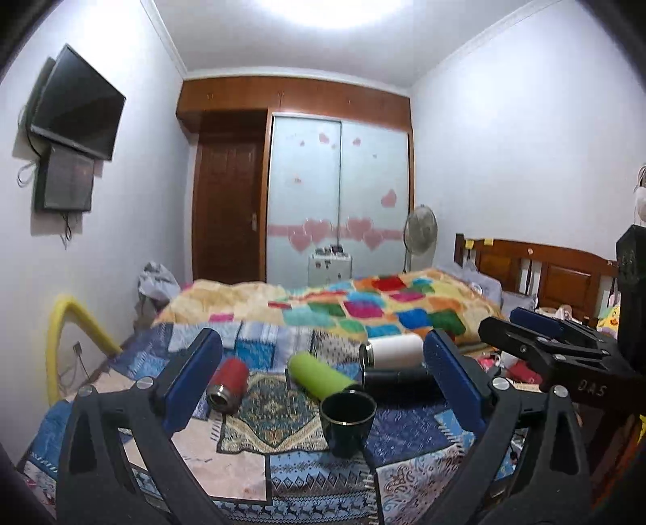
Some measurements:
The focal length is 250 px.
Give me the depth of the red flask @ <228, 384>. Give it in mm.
The z-distance from the camera to the red flask @ <228, 384> is 370 millimeters.

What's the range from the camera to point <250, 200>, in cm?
The camera sees point <250, 200> at a depth of 279.1 centimeters.

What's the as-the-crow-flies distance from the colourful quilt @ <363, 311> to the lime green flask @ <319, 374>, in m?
The real-world distance between the colourful quilt @ <363, 311> and the lime green flask @ <319, 374> is approximately 0.621 meters.

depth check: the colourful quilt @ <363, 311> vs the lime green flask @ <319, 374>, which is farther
From the camera's viewpoint, the farther of the colourful quilt @ <363, 311> and the lime green flask @ <319, 374> is the colourful quilt.

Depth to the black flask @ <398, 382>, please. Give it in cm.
From where the picture was taken, the black flask @ <398, 382> is about 39.0 centimeters away.

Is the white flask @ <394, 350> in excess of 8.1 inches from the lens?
yes

